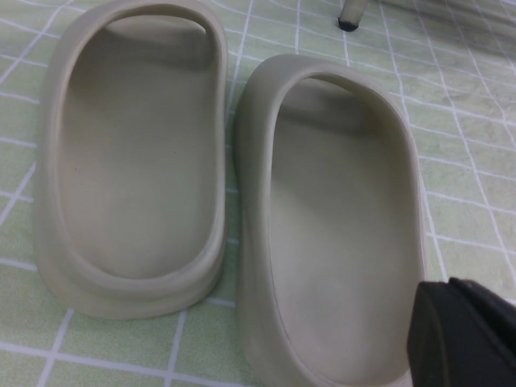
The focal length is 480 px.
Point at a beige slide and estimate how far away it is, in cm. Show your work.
Pixel: (336, 225)
Opposite edges: (241, 221), (421, 220)
Span in the image = sqrt((421 - 241)**2 + (221 - 220)**2) = 180 px
Real span ~ 9.1 cm
Depth = focal length * real span / span in the image = 480 * 9.1 / 180 = 24.3 cm
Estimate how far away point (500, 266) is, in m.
0.298
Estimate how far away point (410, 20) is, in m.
0.541
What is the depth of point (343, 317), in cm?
22.3
